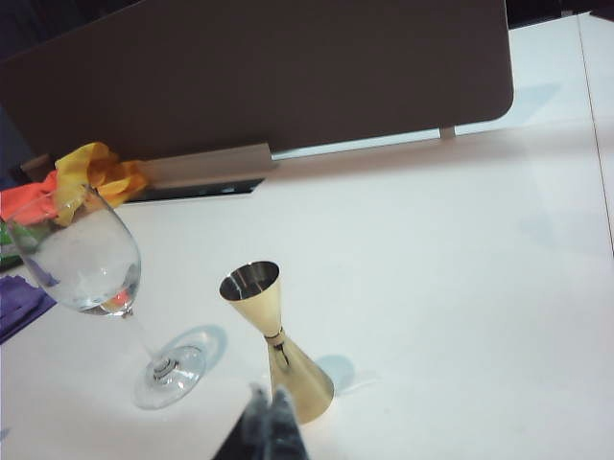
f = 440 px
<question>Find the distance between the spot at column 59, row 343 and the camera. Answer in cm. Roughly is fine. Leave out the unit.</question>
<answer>54</answer>
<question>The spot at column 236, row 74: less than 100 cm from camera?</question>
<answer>Yes.</answer>
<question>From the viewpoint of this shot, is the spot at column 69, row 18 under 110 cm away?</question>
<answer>No.</answer>
